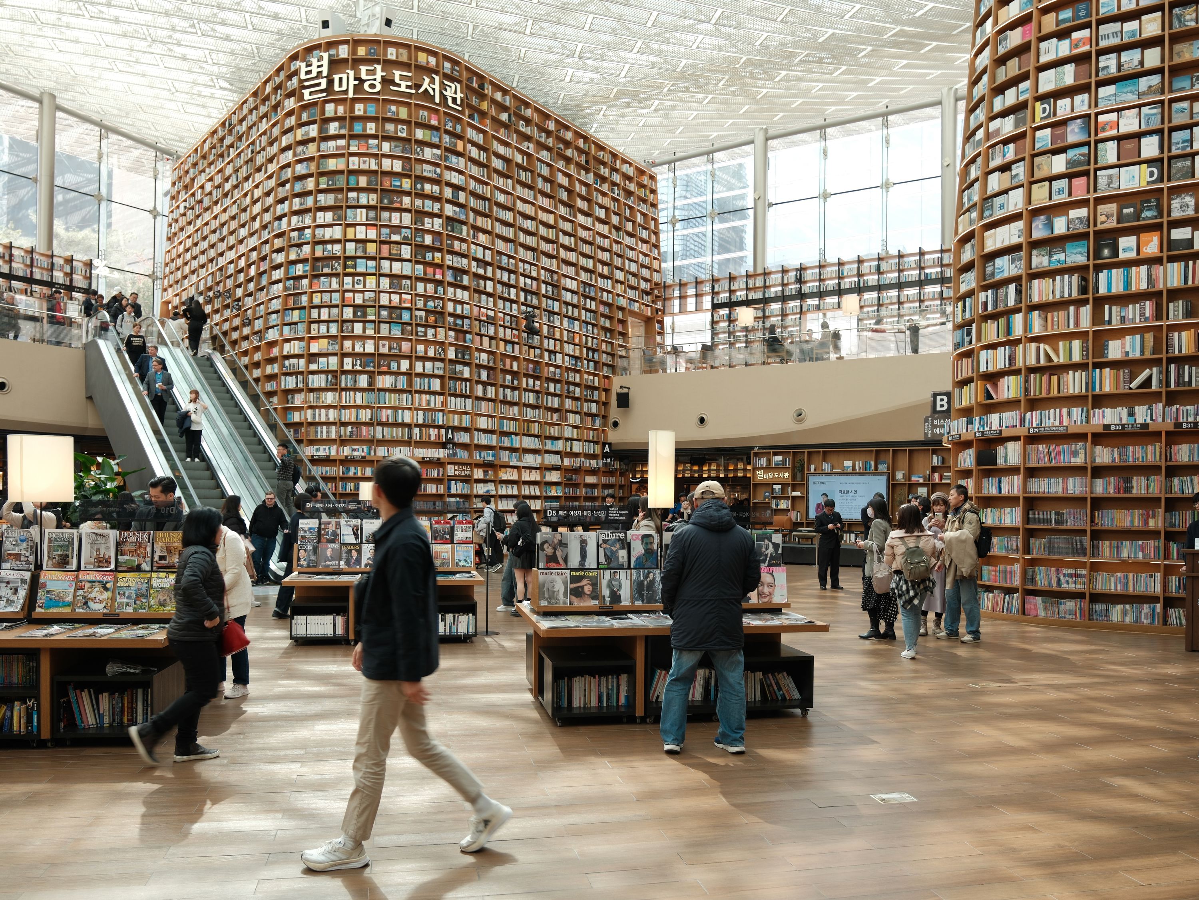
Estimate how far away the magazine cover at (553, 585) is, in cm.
521.5
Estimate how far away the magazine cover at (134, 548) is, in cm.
481.2
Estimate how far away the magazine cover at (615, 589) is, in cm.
528.9
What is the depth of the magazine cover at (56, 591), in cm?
473.0
